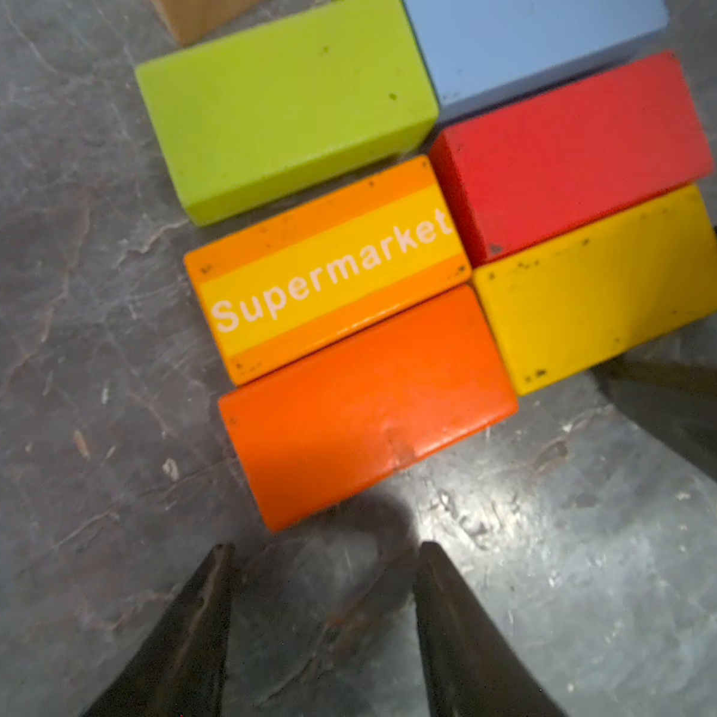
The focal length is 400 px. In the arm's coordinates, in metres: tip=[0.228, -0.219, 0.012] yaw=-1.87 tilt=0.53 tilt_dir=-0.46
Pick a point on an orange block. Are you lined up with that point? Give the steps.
Orange block: at (364, 404)
Spot straight below the gripper: (320, 565)
Offset right in the image ~ 0.008 m
Offset up in the image ~ 0.038 m
Image right, in the arm's axes = (cos(yaw), sin(yaw)) = (cos(-1.87), sin(-1.87)) = (-0.295, -0.956)
Image up, in the arm's axes = (-sin(yaw), cos(yaw)) = (0.956, -0.295)
Move = offset right * image right + offset up * image up = 0.008 * (-0.295, -0.956) + 0.038 * (0.956, -0.295) = (0.034, -0.019) m
New position = tip + move = (0.228, -0.219) + (0.034, -0.019) = (0.262, -0.238) m
Distance to move = sqrt(0.034**2 + (-0.019)**2) = 0.039 m
Lined up (within 0.02 m)? 0.039 >= 0.02, so no
